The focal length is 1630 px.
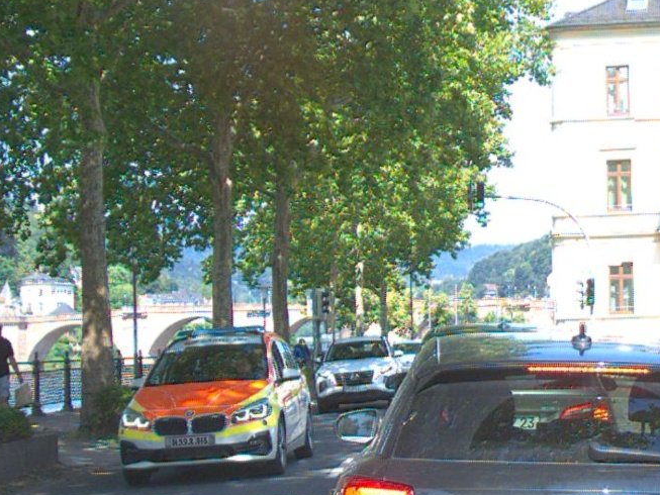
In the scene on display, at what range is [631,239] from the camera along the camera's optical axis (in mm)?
68034

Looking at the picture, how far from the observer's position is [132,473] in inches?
817

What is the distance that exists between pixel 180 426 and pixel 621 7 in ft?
180

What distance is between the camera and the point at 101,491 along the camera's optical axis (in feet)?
60.6

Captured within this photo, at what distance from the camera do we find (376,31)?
37916 mm

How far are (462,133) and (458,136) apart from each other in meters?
7.51

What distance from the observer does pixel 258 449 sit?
1868 cm

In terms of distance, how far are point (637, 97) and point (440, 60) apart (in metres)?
35.0

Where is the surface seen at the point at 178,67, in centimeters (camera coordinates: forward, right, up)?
(3255, -288, 331)

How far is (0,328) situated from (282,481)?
11.9 metres

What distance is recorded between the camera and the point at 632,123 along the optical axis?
68.3 metres

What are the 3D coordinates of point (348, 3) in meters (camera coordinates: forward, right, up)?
(34.39, 0.41, 4.82)

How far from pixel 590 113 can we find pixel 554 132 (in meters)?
1.72

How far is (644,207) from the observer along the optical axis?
6800 cm

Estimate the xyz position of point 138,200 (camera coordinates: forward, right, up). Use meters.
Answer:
(50.18, -5.65, 1.32)

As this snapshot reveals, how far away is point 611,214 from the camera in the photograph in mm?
68251

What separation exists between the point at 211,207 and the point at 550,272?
74.9 ft

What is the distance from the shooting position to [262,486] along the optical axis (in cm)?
1721
